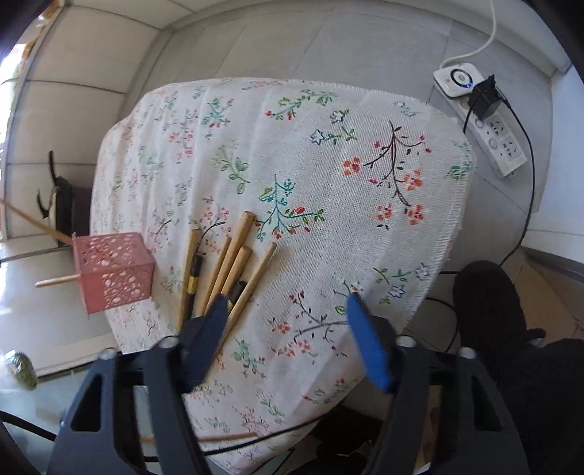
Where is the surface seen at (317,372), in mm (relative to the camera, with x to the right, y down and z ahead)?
(21, 95, 144)

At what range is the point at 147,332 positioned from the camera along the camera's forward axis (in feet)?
0.964

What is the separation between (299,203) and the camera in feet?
0.464

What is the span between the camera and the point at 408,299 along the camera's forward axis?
0.377 feet

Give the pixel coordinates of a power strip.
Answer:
(485,121)

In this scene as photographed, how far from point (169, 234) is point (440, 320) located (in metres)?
0.439

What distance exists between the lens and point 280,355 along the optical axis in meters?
0.160

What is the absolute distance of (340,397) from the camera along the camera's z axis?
14.6cm

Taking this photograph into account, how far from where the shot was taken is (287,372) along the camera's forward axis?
0.516 feet

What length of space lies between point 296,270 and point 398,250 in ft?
0.219

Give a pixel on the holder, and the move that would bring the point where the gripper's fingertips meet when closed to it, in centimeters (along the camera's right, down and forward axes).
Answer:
[111, 272], offset (-19.8, -0.2, 6.3)

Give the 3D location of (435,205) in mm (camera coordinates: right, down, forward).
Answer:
(79, -19, 101)

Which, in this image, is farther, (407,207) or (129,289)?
(129,289)

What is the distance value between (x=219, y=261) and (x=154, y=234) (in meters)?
0.126

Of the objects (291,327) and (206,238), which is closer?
(291,327)

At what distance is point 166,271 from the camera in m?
0.231

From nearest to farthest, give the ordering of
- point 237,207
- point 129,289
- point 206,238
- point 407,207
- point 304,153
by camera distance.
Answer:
point 407,207 < point 304,153 < point 237,207 < point 206,238 < point 129,289

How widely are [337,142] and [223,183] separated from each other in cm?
9.8

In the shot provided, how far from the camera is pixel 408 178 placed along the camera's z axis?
107 millimetres
